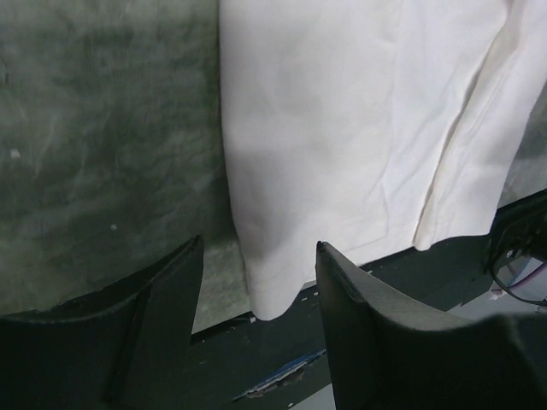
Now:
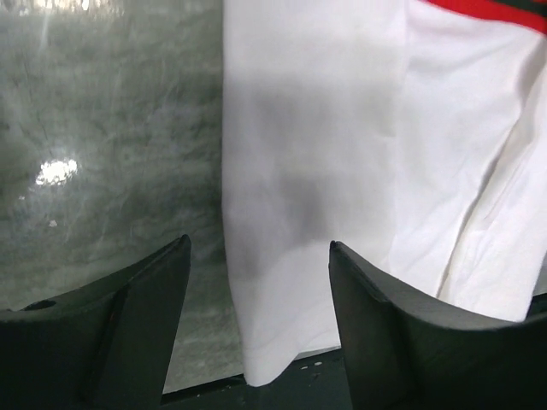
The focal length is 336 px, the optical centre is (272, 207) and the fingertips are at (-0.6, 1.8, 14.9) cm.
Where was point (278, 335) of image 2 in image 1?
[285, 267]
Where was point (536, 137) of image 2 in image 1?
[521, 43]
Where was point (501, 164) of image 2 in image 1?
[483, 77]
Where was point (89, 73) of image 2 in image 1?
out of view
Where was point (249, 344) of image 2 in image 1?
[259, 278]
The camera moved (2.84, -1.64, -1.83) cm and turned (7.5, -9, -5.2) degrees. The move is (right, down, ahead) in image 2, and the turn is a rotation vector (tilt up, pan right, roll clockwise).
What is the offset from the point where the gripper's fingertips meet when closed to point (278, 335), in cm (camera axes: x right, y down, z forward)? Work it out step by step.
Match in image 1: (285, 267)
Lens distortion: small
Without the rotation = (285, 267) rotated by (-7.5, 9, 5.2) degrees = (332, 319)
Disparity in x = 332 - 278 = 54 px
Pixels from centre = 332 - 272 = 60 px
Depth = (focal length × move right - pixels from centre × move ahead) / disparity = (336 × 2.84 - 60 × (-1.83)) / 54 = (954.24 - (-109.8)) / 54 = 1064.04 / 54 = 19.7 cm
Right of the camera = (x - centre x) × depth / focal length = (278 - 272) × 19.7 / 336 = 0.4 cm
Down from the camera = (y - centre y) × depth / focal length = (335 - 207) × 19.7 / 336 = 7.5 cm
Offset = (right, down, depth) - fingertips = (0.4, 7.5, 19.7) - (-0.6, 1.8, 14.9) = (1.0, 5.7, 4.8) cm
Would closing now pinch that exact spot? no
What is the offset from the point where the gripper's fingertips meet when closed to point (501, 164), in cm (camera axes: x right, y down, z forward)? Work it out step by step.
Match in image 1: (483, 77)
Lens distortion: small
Without the rotation = (483, 77) rotated by (-7.5, 9, 5.2) degrees = (565, 136)
Disparity in x = 565 - 501 = 64 px
Pixels from centre = 565 - 272 = 293 px
Depth = (focal length × move right - pixels from centre × move ahead) / disparity = (336 × 2.84 - 293 × (-1.83)) / 64 = (954.24 - (-536.19)) / 64 = 1490.43 / 64 = 23.3 cm
Right of the camera ≈ 16.1 cm
Down from the camera ≈ -3.0 cm
Offset = (right, down, depth) - fingertips = (16.1, -3.0, 23.3) - (-0.6, 1.8, 14.9) = (16.7, -4.8, 8.4) cm
Would closing now pinch that exact spot? no
